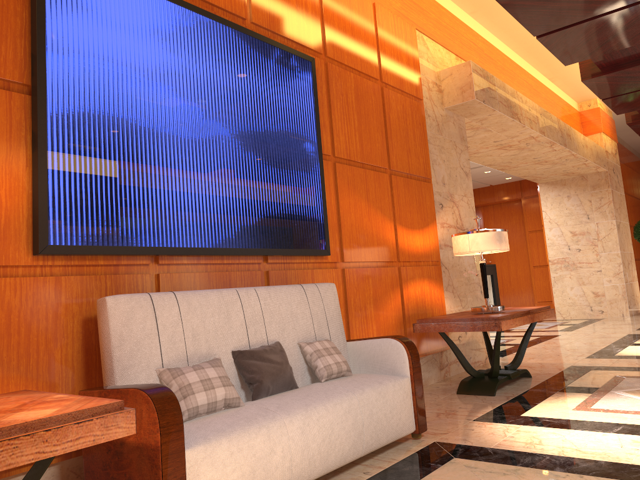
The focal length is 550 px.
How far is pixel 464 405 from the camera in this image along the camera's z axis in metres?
3.95

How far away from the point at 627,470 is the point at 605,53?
16.9 feet

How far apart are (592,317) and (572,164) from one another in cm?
310

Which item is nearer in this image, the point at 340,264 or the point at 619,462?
the point at 619,462

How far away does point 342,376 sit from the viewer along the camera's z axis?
10.2 feet

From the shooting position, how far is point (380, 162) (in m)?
4.68

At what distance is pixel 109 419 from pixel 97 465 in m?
0.67

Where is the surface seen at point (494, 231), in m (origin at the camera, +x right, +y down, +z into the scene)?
(1.39, 0.11, 4.41)

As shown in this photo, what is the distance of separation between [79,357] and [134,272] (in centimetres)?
48

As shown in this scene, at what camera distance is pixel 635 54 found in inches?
259

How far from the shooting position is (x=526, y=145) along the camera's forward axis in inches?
314

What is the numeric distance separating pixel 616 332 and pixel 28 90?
25.9 feet

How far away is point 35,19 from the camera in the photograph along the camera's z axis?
247cm

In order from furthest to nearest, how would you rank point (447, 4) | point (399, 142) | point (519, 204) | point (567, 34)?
point (519, 204) → point (447, 4) → point (567, 34) → point (399, 142)

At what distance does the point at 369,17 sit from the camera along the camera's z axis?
16.1 feet

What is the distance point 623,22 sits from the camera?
18.0 feet

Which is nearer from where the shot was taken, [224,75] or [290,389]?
[290,389]

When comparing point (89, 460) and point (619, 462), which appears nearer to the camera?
point (89, 460)

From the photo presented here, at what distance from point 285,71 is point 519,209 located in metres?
10.7

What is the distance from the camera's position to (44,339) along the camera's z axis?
2343 millimetres

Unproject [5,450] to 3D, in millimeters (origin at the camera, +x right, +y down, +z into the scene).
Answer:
(-784, 581, 1383)

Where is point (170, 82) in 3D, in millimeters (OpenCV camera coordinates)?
(-811, -735, 3000)

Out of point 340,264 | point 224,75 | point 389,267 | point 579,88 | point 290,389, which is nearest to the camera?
point 290,389
